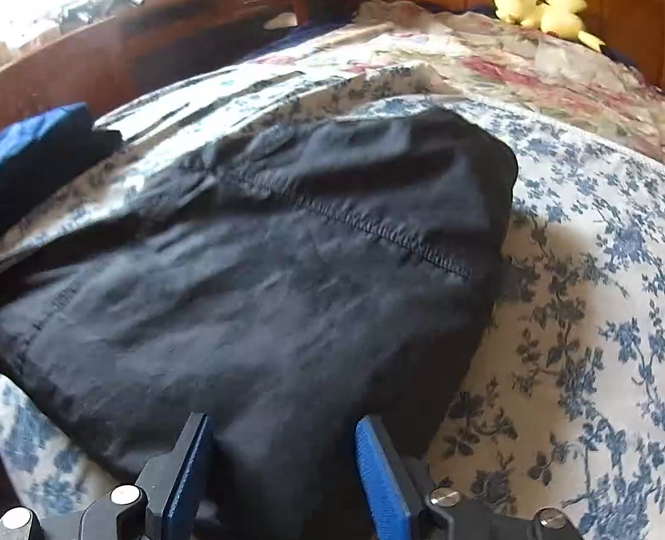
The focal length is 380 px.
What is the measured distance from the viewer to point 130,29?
39.20 inches

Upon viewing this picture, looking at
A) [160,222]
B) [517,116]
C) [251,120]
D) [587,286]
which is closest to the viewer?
[160,222]

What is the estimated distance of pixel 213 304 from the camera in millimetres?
166

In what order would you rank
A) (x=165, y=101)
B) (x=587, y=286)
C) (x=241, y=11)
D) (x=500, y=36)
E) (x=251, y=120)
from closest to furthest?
1. (x=587, y=286)
2. (x=251, y=120)
3. (x=165, y=101)
4. (x=500, y=36)
5. (x=241, y=11)

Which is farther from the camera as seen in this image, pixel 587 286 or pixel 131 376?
pixel 587 286

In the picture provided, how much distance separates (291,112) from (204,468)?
1.695 feet

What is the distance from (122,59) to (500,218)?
1320 mm

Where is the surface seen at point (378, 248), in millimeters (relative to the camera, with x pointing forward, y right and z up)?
(199, 24, 11)

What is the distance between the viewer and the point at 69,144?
0.435 m

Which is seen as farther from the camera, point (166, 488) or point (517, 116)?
point (517, 116)

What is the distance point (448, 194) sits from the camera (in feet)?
0.749

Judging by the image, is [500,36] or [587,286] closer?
[587,286]

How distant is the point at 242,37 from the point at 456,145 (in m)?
1.603

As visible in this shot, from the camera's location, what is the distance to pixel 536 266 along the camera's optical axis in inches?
11.69

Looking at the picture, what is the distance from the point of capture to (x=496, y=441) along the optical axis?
0.608 ft

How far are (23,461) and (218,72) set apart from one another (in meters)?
0.883

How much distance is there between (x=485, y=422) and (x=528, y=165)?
1.186ft

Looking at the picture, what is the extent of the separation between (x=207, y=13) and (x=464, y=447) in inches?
66.14

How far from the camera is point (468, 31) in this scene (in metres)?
1.145

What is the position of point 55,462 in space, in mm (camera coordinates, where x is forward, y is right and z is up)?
(165, -169, -114)

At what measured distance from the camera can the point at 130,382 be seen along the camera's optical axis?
13.1cm

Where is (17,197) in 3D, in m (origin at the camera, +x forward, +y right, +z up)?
(0.378, -0.417, 0.120)

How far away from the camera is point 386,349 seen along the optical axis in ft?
0.486
